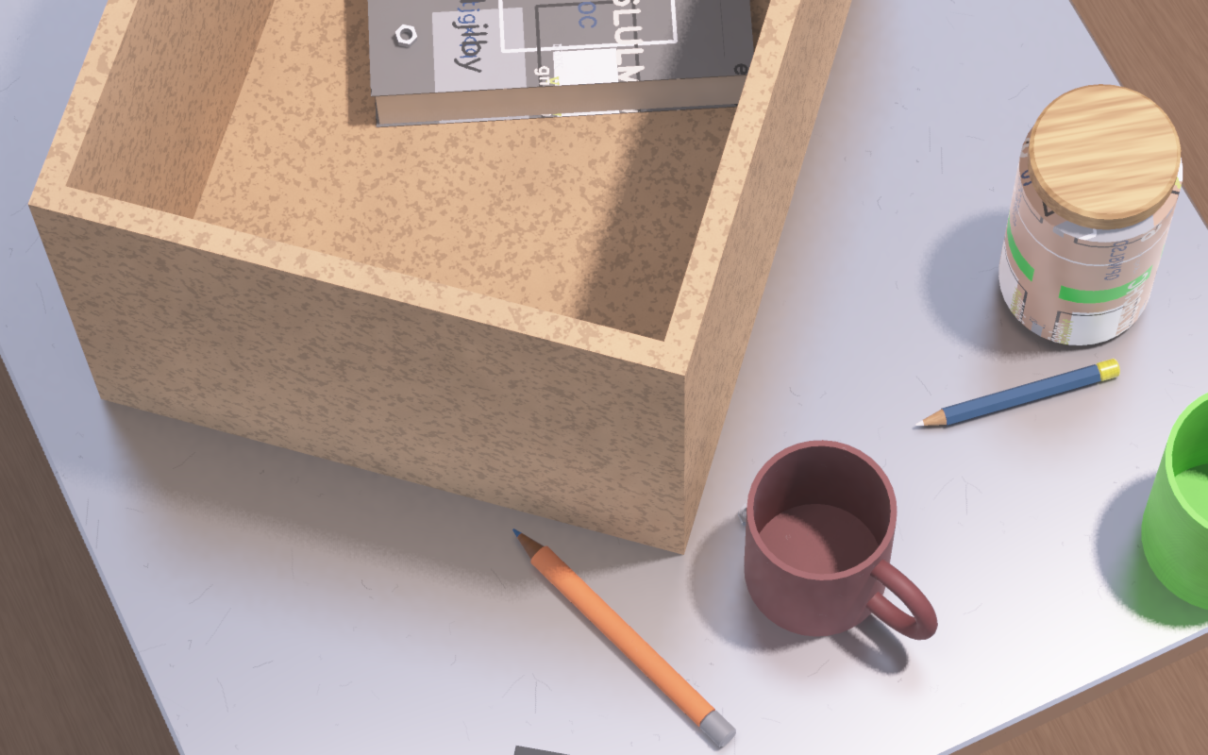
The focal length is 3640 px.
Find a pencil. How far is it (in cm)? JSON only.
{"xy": [1024, 394], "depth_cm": 178.3}
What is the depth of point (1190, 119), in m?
2.578
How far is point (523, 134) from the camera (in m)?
1.851
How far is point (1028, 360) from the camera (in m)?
1.800
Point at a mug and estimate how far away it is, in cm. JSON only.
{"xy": [828, 544], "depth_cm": 175.9}
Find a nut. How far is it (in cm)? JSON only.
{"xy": [406, 29], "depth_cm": 183.2}
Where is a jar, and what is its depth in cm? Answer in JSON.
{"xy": [1090, 214], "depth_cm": 167.2}
